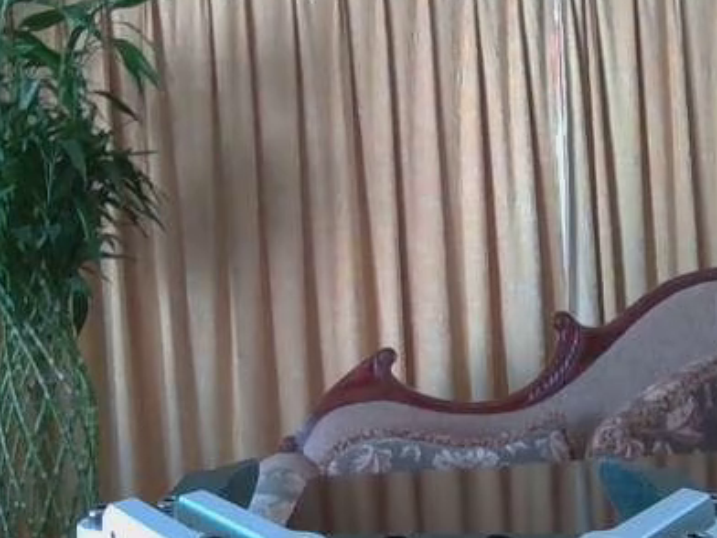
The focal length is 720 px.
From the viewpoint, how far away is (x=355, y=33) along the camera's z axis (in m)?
2.81

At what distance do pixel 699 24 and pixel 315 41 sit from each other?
1492mm

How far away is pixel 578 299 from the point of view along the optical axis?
2.72m

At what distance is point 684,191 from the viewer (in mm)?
2747

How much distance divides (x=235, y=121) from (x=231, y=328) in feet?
2.61

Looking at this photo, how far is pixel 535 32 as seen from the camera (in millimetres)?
2759

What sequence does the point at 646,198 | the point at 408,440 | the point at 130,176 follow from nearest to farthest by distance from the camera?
the point at 408,440, the point at 130,176, the point at 646,198

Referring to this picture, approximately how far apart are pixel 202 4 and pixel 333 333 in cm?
136.0

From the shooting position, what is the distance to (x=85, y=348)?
2.81m

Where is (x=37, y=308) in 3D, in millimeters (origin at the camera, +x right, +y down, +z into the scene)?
(-926, 116, 2120)

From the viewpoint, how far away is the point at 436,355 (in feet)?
8.97

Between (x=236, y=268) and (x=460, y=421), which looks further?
(x=236, y=268)

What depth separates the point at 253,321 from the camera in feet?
9.22

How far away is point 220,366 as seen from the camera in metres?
2.81

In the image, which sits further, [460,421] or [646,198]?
[646,198]

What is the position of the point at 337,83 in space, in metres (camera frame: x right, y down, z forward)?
(-0.078, -0.709, 2.808)

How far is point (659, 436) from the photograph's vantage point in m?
1.89

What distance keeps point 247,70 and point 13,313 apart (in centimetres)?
128.1

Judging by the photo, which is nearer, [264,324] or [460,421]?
[460,421]

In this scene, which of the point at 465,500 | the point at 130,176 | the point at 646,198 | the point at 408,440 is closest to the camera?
the point at 465,500

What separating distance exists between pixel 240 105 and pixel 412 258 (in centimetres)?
88.4

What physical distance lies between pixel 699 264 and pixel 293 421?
1.68 m

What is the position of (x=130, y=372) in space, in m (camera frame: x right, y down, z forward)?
(-0.874, 0.400, 2.798)
